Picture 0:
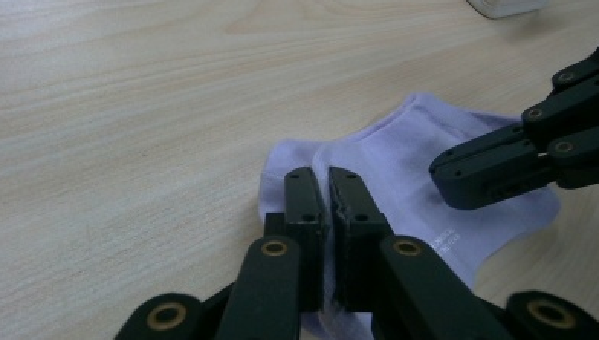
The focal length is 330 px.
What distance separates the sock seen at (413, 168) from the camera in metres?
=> 0.172 meters
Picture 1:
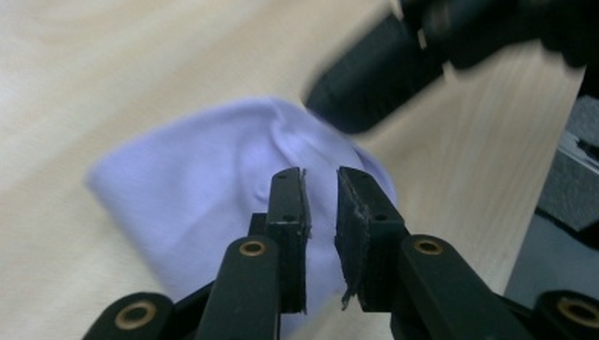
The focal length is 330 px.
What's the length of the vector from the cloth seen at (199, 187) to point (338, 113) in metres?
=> 0.056 meters
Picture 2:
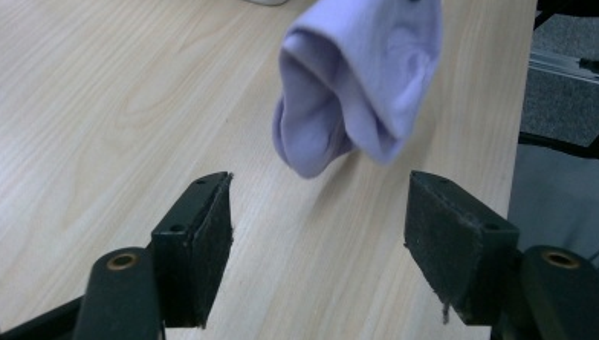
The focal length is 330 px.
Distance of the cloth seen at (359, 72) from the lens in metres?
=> 0.121 meters
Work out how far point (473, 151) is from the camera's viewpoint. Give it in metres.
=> 0.219 meters
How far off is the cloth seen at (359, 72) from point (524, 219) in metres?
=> 0.207 meters
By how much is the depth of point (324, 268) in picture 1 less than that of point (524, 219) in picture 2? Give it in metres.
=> 0.127 meters
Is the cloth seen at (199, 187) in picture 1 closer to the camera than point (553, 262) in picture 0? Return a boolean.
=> true
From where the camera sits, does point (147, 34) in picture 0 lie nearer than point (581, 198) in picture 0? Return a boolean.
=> true
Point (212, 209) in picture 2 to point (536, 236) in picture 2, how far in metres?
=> 0.260 meters
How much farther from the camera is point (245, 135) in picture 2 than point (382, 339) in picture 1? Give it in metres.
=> 0.095 meters
